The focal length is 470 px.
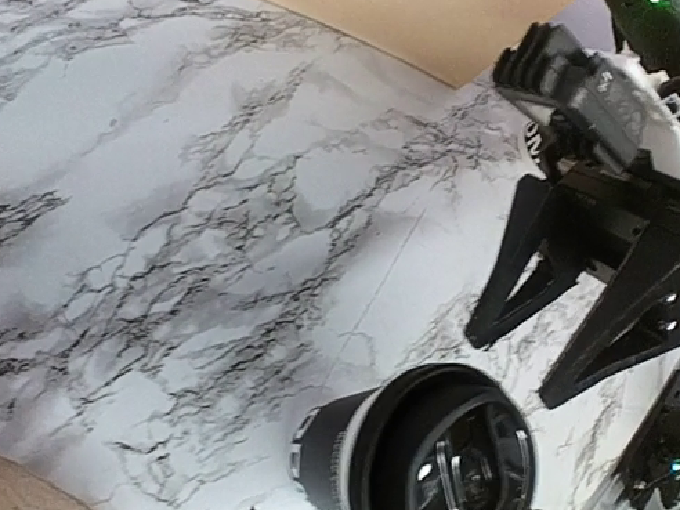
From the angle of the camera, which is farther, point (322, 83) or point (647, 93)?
point (322, 83)

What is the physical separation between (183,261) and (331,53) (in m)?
0.205

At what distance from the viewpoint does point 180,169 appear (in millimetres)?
268

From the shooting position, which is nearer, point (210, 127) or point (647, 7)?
point (647, 7)

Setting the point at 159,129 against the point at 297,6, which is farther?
the point at 297,6

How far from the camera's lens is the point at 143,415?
0.717 feet

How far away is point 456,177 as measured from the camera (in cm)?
36.7

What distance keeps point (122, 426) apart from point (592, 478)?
0.382 m

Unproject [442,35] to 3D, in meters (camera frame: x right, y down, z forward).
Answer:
(0.079, -0.179, 0.343)

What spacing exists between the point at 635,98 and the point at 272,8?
0.298 m

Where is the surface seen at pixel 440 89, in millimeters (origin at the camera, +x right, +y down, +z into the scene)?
(87, -149, 393)

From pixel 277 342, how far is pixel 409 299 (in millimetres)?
98

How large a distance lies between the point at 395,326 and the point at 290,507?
0.132m

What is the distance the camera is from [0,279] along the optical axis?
0.204 m

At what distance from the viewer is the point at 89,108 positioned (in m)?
0.252

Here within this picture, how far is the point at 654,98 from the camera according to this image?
0.407 ft

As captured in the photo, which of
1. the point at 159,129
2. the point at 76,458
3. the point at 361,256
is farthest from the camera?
the point at 361,256

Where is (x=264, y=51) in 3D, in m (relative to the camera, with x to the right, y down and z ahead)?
(-0.057, -0.149, 0.321)

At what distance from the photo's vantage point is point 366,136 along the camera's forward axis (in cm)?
33.8

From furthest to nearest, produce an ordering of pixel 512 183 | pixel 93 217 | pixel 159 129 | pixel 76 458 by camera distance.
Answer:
pixel 512 183
pixel 159 129
pixel 93 217
pixel 76 458

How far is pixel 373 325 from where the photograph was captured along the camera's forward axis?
0.293 metres

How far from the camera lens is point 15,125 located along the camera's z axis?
0.228 metres

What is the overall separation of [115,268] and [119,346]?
4.2 centimetres
